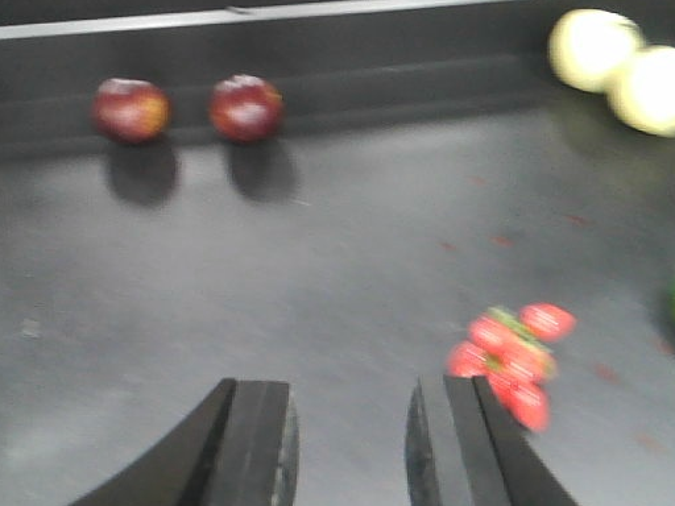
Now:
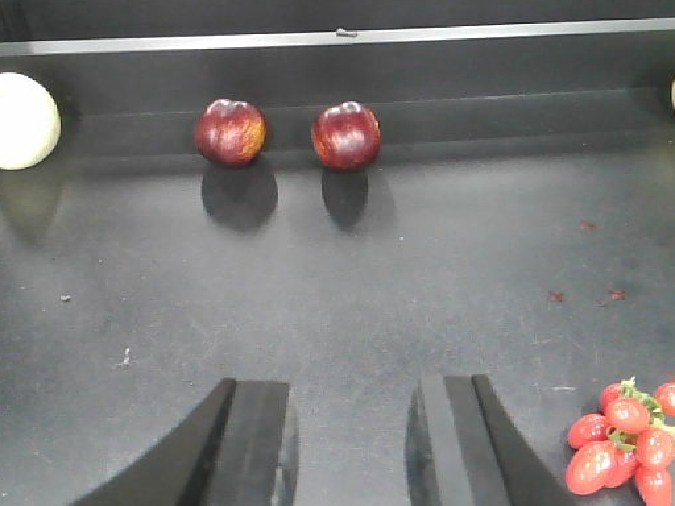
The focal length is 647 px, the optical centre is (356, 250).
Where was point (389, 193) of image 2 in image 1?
[292, 162]
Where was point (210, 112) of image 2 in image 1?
[107, 93]
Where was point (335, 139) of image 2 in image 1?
[234, 112]
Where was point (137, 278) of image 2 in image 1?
[42, 257]
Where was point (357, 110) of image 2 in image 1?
[253, 83]
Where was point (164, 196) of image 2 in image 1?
[67, 178]
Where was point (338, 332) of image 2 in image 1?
[241, 293]
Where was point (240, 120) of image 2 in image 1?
[140, 99]
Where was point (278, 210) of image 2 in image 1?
[183, 184]
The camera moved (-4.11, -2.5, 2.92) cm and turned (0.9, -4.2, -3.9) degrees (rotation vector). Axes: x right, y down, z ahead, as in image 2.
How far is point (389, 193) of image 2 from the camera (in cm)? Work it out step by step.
Match in image 1: (292, 162)
Lens distortion: small
Without the rotation = (292, 162) rotated by (-0.9, 4.2, 3.9) degrees = (345, 170)
Disparity in x = 345 - 389 = -44 px
Pixels from centre = 345 - 356 = -11 px
Depth = (focal length × move right - pixels from centre × move ahead) / disparity = (647 × (-4.11) - (-11) × 2.92) / (-44) = (-2659.17 - (-32.12)) / (-44) = -2627.05 / (-44) = 59.7 cm
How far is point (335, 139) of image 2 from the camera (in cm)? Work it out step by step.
Match in image 1: (234, 112)
Lens distortion: small
Without the rotation = (234, 112) rotated by (-0.9, 4.2, 3.9) degrees = (292, 118)
Disparity in x = 292 - 335 = -43 px
Pixels from centre = 292 - 356 = -64 px
Depth = (focal length × move right - pixels from centre × move ahead) / disparity = (647 × (-4.11) - (-64) × 2.92) / (-43) = (-2659.17 - (-186.88)) / (-43) = -2472.29 / (-43) = 57.5 cm
